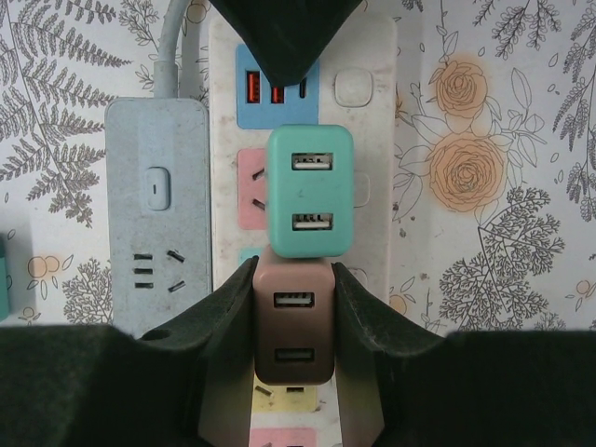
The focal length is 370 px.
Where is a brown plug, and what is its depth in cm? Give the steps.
Position in the image: (293, 326)
Opposite edges: (294, 260), (294, 384)
Size in the image = 384 − 260 = 124 px
Actual size ≈ 3.9 cm
Depth = focal length × actual size / size in the image = 370 × 3.9 / 124 = 11.6 cm
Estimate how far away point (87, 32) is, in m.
0.173
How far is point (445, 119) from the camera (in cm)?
18.3
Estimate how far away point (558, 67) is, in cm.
18.2
